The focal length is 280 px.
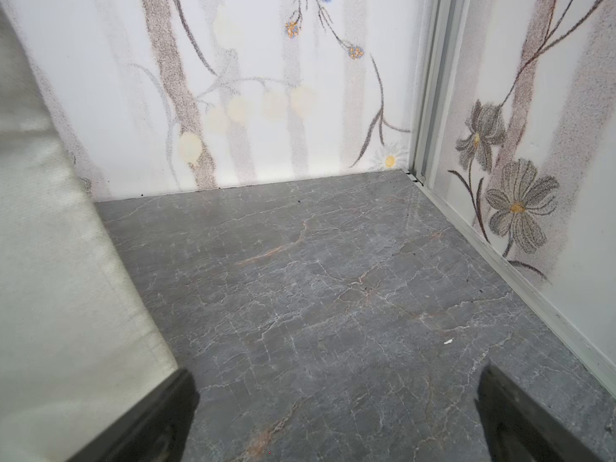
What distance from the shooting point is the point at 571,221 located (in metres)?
0.273

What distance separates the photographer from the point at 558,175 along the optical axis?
0.279m

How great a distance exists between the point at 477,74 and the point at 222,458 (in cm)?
47.6

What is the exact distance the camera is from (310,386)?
212 mm

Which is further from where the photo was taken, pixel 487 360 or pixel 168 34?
pixel 168 34

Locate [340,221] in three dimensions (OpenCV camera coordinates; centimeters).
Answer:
(4.6, -1.2, 37.4)

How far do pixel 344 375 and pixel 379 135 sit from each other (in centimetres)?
40.1

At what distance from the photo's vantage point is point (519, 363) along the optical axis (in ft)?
0.694

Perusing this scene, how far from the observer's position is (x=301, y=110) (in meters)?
0.460

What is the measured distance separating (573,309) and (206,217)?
449 mm

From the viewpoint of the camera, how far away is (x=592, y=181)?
0.814ft

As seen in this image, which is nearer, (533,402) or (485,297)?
(533,402)

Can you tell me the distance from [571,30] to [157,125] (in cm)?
51.2

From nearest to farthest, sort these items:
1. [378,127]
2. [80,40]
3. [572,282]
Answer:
[572,282], [80,40], [378,127]

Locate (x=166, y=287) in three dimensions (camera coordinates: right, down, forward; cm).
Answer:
(-14.1, 5.3, 30.0)

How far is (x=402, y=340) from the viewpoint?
9.24 inches

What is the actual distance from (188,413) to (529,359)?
24.7cm

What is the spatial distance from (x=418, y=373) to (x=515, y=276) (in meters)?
0.228

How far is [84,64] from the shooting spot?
0.394 metres

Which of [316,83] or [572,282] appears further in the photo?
[316,83]

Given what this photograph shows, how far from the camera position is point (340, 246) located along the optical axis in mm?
335

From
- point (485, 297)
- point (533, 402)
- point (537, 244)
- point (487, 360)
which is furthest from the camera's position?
point (537, 244)

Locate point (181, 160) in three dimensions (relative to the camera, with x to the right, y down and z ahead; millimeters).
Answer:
(-200, -106, 471)
